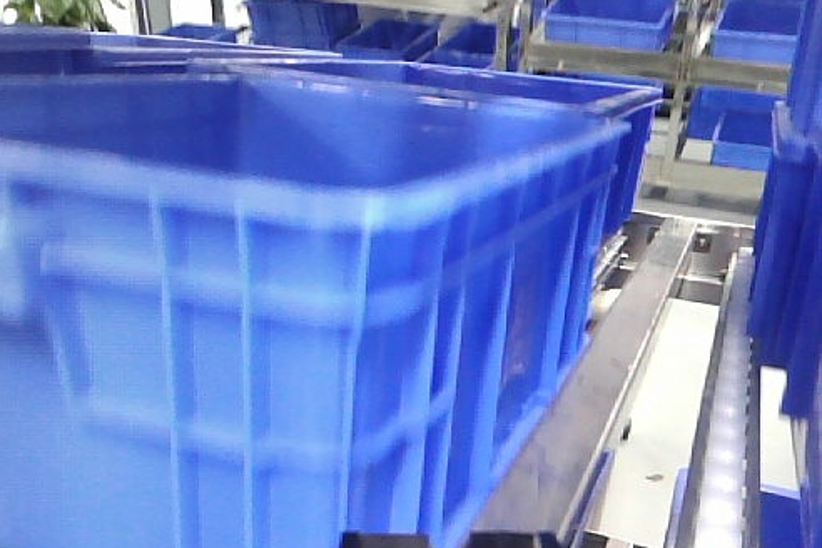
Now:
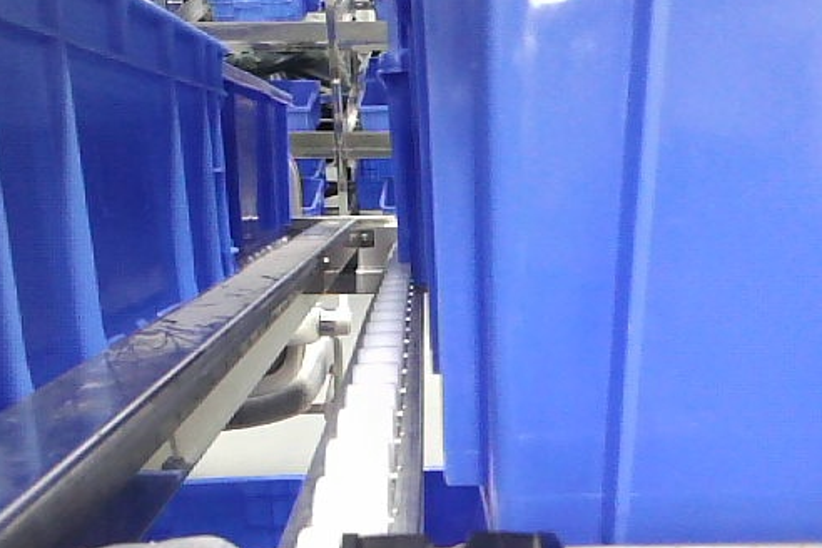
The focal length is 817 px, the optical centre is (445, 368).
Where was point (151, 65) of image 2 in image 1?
[569, 191]
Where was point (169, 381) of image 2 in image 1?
out of view
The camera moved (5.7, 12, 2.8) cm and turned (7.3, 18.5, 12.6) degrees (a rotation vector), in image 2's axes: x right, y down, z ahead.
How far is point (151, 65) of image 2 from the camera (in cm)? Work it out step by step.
Same point in image 1: (569, 191)
Lens distortion: small
With the camera's turn undone = (569, 191) rotated by (-7.3, -18.5, -12.6) degrees = (275, 303)
Shift in y = 303 - 65 = 238 px
Pixels from centre = 303 - 368 = -65 px
Depth = (focal length * move down - pixels from centre * move ahead) / shift = (817 * 12 - (-65) * 2.8) / 238 = (9804 - (-182)) / 238 = 9986 / 238 = 42.0 cm
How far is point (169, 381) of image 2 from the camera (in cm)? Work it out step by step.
Same point in image 1: out of view, so can't triangulate
Depth ~ 30.1 cm
